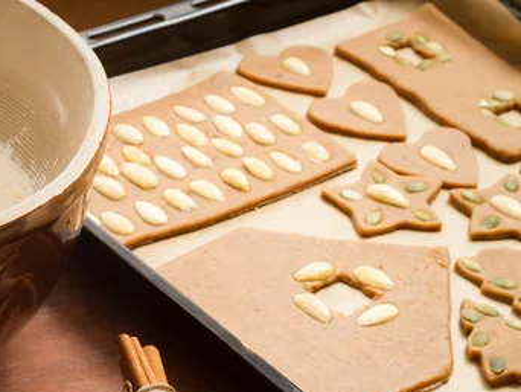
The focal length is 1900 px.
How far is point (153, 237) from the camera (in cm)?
117.4
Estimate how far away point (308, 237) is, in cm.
117.7
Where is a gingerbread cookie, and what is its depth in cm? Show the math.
Position in the image: (314, 327)
Opposite edges: (162, 266), (448, 351)
Span in the image = sqrt((448 - 162)^2 + (351 - 266)^2) = 298 px
True span: about 17.6 cm
Depth = focal length * true span / span in the image = 1900 * 17.6 / 298 = 112.2 cm
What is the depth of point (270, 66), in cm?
133.4
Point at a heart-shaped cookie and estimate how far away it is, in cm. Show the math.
Position in the image: (434, 157)
Opposite edges: (378, 153), (476, 160)
Span in the image = sqrt((476 - 378)^2 + (160 - 153)^2) = 98 px
True span: about 6.5 cm
Depth = focal length * true span / span in the image = 1900 * 6.5 / 98 = 126.0 cm
